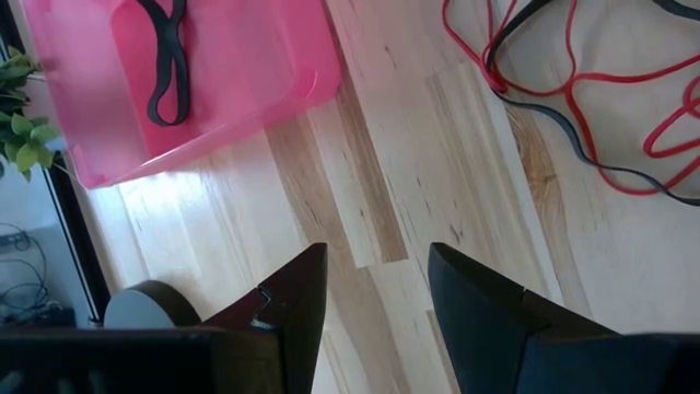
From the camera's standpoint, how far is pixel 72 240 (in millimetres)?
431

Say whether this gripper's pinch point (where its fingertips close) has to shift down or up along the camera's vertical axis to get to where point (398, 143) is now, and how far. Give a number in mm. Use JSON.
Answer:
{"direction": "up", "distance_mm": 57}

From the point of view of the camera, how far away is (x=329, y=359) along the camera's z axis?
300 mm

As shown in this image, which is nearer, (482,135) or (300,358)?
(300,358)

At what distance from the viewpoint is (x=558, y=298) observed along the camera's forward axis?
211 millimetres

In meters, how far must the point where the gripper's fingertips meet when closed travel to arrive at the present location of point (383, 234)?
0.149

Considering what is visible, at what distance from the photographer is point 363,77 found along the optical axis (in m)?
0.245

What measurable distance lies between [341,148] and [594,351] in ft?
0.748

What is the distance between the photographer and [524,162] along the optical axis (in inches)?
8.19

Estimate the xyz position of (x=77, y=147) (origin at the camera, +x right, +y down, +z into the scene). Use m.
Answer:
(-0.244, -0.047, 0.310)

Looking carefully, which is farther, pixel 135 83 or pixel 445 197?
pixel 135 83

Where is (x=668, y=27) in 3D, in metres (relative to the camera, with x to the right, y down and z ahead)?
(0.153, -0.083, 0.170)

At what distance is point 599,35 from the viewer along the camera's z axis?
0.182 m

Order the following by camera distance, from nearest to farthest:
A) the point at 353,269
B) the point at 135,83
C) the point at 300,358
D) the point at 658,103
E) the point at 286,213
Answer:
the point at 300,358 → the point at 658,103 → the point at 353,269 → the point at 286,213 → the point at 135,83

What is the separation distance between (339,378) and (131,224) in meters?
0.288

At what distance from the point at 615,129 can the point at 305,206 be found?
0.679 ft

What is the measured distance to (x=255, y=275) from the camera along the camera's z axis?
0.323 m

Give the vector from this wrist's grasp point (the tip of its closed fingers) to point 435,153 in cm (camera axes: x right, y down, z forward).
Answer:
(4.4, -4.9, 12.1)

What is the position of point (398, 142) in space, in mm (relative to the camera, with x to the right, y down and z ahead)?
(31, -39, 241)

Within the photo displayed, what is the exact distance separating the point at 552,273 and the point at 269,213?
21.5 cm

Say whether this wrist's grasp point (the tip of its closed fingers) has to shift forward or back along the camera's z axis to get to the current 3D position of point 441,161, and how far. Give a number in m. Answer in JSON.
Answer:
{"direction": "forward", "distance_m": 0.121}

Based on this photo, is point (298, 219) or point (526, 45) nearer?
point (526, 45)

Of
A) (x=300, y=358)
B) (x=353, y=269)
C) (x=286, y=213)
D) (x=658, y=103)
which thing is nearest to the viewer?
(x=300, y=358)

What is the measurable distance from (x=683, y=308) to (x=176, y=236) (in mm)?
401

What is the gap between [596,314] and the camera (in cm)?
20.3

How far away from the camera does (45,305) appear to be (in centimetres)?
237.4

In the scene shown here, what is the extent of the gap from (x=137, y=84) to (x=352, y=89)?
0.788ft
